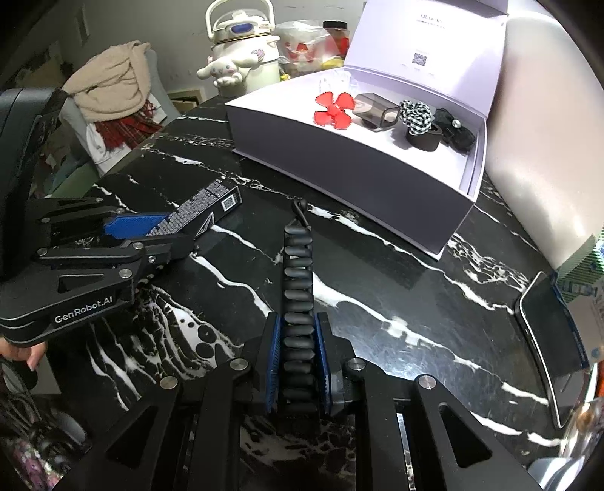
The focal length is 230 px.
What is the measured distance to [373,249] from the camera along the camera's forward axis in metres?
0.156

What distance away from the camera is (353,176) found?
0.502ft

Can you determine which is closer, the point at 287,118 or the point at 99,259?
the point at 99,259

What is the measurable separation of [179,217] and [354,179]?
0.429 ft

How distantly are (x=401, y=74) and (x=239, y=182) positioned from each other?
0.273 m

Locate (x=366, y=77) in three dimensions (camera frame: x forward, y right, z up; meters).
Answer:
(0.257, 0.102, 0.266)

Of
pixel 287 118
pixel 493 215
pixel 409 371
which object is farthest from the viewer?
pixel 493 215

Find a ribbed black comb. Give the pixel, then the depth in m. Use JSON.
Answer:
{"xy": [298, 295], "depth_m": 0.108}

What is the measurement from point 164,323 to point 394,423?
0.143 meters

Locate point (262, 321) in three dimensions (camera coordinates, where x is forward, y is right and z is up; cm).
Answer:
(13.3, -2.1, -3.8)

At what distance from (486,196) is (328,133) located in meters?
0.192

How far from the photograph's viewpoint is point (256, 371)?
7.1 cm

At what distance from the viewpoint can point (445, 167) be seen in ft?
0.668

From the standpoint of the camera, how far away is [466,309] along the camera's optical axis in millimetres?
127

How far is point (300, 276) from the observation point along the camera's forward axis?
113 millimetres

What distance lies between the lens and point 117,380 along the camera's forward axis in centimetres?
10.9

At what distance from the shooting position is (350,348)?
87mm

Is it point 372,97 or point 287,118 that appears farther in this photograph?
point 372,97
